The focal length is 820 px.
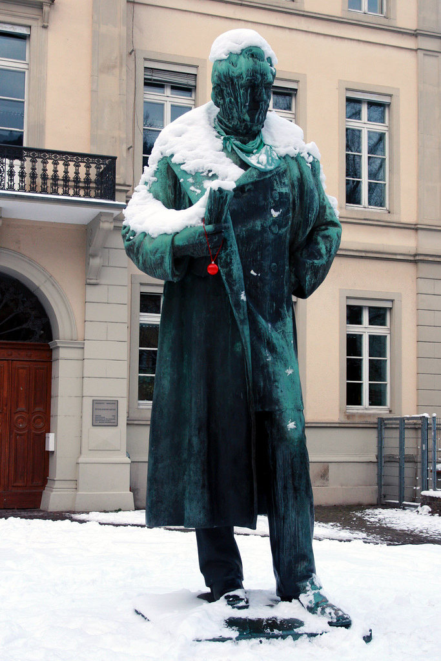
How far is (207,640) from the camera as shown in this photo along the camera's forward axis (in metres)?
2.83

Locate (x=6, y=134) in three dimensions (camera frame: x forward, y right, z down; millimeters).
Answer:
(12922, -3388, -3107)

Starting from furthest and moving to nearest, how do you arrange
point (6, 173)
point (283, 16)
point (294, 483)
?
point (283, 16) → point (6, 173) → point (294, 483)

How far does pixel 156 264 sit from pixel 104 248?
989cm

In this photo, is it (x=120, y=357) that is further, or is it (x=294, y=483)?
(x=120, y=357)

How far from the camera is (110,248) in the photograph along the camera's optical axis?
42.5ft

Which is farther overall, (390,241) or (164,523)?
(390,241)

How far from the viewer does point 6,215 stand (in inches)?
481

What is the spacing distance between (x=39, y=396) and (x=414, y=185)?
7948 millimetres

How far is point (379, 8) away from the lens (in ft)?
52.0

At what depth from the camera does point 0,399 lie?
12914 mm

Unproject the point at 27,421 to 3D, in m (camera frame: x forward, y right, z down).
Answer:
(12.97, -3.07, 1.45)

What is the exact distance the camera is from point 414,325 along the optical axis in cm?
1520

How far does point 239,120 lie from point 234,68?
21 centimetres

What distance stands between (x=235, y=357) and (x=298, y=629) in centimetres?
102

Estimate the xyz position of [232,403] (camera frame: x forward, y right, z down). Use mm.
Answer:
(3145, 45, 283)

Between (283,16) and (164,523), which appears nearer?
(164,523)

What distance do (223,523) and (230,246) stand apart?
1.06m

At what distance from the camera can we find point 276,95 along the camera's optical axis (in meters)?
14.9

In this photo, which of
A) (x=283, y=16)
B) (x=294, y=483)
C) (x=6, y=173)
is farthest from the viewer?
(x=283, y=16)

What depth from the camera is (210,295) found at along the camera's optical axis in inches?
128

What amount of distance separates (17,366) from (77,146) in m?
3.64

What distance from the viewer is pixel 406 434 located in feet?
46.3
